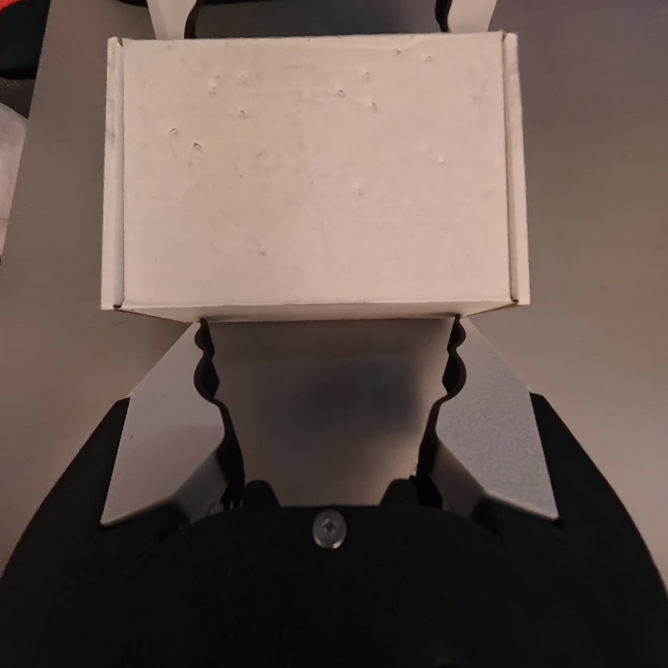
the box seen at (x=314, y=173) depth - 4.1 inches.
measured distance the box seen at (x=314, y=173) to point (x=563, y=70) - 7.2 inches.
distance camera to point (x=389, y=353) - 6.1 inches.
